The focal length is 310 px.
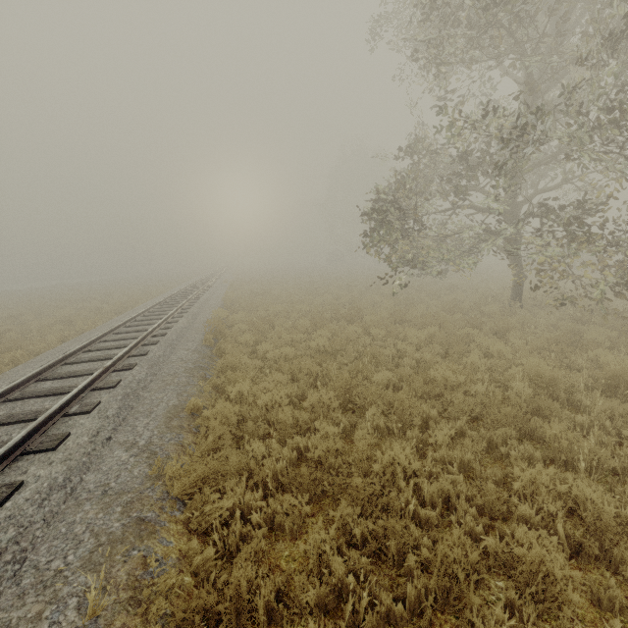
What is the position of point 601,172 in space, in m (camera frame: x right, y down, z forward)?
(7.44, -3.66, 8.11)

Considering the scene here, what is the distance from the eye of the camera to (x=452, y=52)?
9102 millimetres

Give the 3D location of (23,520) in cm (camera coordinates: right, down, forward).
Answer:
(-309, 219, 333)

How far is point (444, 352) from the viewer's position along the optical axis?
29.6ft

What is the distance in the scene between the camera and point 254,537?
3.56m

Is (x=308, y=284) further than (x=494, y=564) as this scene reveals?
Yes

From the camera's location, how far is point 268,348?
9602 millimetres

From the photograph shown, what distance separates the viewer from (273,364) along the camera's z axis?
886cm

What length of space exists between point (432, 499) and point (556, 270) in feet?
24.6

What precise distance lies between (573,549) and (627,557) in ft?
1.37

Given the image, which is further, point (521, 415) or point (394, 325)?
point (394, 325)

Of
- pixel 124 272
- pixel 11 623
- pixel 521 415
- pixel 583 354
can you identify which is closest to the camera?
pixel 11 623

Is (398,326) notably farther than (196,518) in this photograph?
Yes

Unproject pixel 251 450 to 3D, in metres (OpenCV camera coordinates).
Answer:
(-1.00, 2.21, 5.06)

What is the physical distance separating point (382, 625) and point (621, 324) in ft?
39.7

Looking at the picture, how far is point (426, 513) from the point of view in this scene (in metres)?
3.81

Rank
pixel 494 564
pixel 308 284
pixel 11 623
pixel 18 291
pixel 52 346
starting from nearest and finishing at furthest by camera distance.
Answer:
1. pixel 11 623
2. pixel 494 564
3. pixel 52 346
4. pixel 308 284
5. pixel 18 291

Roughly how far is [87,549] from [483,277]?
25.7 meters

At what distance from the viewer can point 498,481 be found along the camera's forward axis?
4145 mm

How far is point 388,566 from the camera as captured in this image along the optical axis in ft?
10.0

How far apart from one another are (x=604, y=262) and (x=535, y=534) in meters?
7.90

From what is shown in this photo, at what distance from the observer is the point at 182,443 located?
4.99 m
